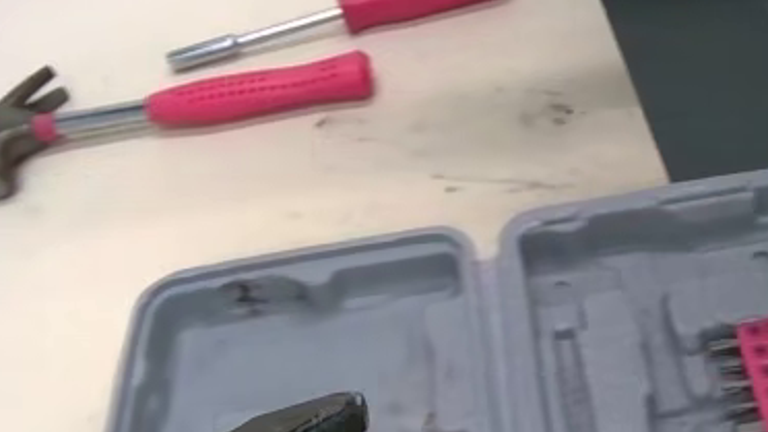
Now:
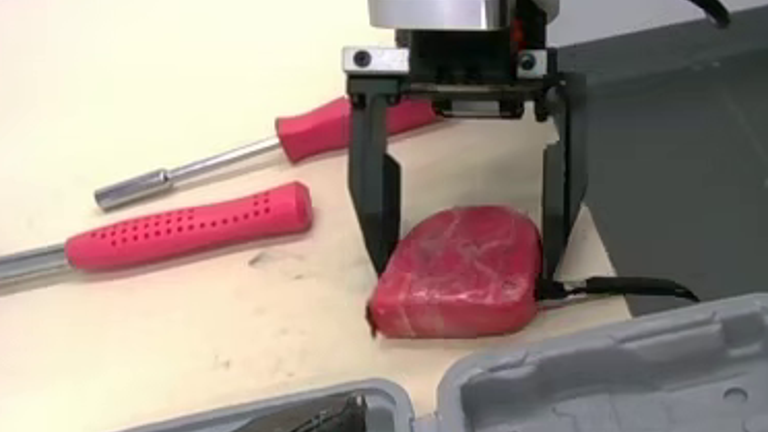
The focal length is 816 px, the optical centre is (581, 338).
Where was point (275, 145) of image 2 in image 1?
[337, 16]
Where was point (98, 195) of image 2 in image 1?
[169, 56]
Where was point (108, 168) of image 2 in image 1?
[176, 32]
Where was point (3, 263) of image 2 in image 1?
[88, 116]
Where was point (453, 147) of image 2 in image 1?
[504, 28]
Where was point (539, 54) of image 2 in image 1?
moved
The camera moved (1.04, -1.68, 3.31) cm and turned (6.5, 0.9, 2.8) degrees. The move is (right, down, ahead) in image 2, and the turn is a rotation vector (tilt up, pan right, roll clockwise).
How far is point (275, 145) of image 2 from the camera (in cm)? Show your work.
Match in image 1: (337, 16)
Lens distortion: small
Without the rotation = (337, 16) rotated by (-6.5, -0.9, -2.8) degrees = (319, 130)
Disparity in x = 319 - 275 = 44 px
Pixels from centre = 319 - 581 = -262 px
Depth = (focal length * move right - pixels from centre * move ahead) / disparity = (816 * 1.04 - (-262) * 3.31) / 44 = (848.64 - (-867.22)) / 44 = 1715.86 / 44 = 39.0 cm
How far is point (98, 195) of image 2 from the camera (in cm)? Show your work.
Match in image 1: (169, 56)
Lens distortion: too large to triangulate
Depth ~ 37.6 cm
